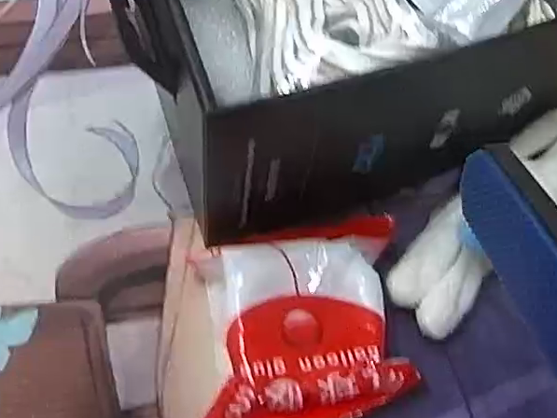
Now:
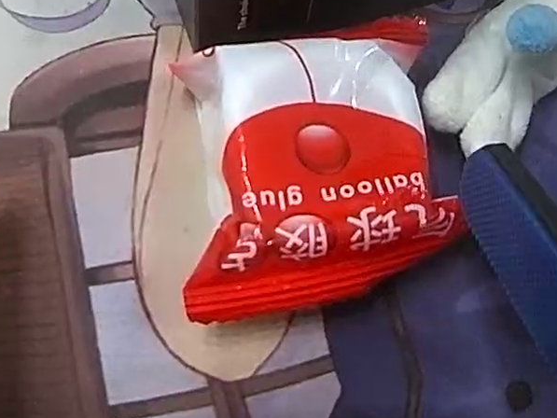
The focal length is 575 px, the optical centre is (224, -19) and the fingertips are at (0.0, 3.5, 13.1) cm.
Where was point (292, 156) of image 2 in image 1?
[278, 337]
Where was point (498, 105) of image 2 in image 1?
[449, 284]
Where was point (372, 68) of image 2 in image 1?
[344, 263]
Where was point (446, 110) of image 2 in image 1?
[405, 290]
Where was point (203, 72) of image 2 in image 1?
[211, 265]
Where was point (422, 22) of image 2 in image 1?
[390, 218]
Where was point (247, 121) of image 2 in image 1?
[244, 312]
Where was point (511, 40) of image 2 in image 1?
[466, 228]
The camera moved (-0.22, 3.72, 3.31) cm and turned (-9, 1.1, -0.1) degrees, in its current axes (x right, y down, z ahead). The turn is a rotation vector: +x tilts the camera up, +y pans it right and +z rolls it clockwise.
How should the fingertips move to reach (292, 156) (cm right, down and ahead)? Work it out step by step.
Same point in image 1: (278, 337)
Lens distortion: too large to triangulate
Depth by eye ~ 11.0 cm
Right of the camera ~ 1.4 cm
Down from the camera ~ 3.5 cm
From the fingertips = (right, down, depth) - fingertips = (1.4, 3.5, 11.0) - (0.0, 3.5, 13.1) = (1.4, 0.0, -2.1) cm
Between the fingers? yes
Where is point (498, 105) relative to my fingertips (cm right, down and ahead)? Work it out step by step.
Same point in image 1: (449, 284)
Lens distortion: too large to triangulate
Depth by eye ~ 12.6 cm
Right of the camera ~ 6.7 cm
Down from the camera ~ 3.0 cm
From the fingertips = (right, down, depth) - fingertips = (6.7, 3.0, 12.6) - (0.0, 3.5, 13.1) = (6.7, -0.5, -0.5) cm
Between the fingers? no
